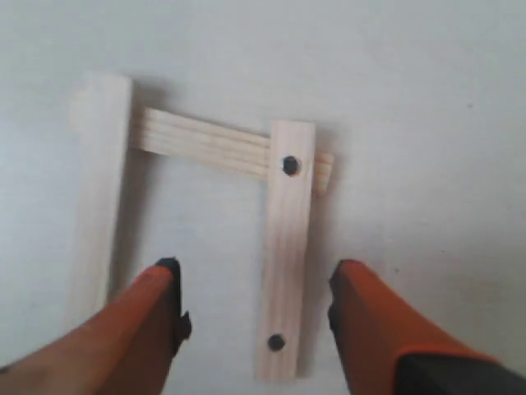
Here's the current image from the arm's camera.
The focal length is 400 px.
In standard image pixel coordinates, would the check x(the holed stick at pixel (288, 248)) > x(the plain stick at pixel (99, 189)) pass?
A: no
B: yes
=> B
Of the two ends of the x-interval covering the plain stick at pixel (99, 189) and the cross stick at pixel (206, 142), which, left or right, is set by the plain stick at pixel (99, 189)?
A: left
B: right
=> A
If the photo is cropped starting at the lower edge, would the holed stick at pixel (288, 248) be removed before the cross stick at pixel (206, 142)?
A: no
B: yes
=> B
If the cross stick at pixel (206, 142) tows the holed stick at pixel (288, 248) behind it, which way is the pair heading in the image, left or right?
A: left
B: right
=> A
